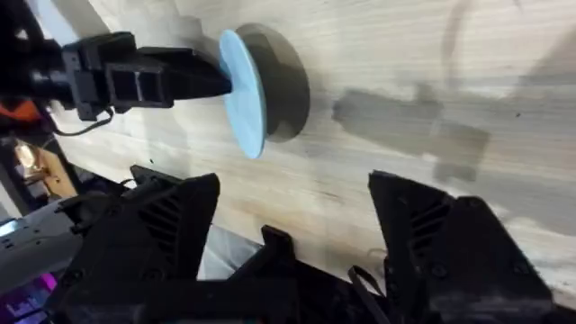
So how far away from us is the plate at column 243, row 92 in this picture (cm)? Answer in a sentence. The camera sees the plate at column 243, row 92 at a depth of 29.6 centimeters.
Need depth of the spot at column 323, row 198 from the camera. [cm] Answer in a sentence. Relative to the camera, the spot at column 323, row 198 sits at a depth of 32.9 centimeters.
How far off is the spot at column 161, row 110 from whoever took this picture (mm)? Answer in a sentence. Seen from the camera, the spot at column 161, row 110 lies at a depth of 456 millimeters.
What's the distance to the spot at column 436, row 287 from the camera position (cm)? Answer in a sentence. From the viewpoint of this photo, the spot at column 436, row 287 is 14.7 centimeters away.
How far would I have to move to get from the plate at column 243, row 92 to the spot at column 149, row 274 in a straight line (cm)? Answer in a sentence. The real-world distance between the plate at column 243, row 92 and the spot at column 149, row 274 is approximately 20.9 centimeters.
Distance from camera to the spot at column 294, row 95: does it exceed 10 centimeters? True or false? True.
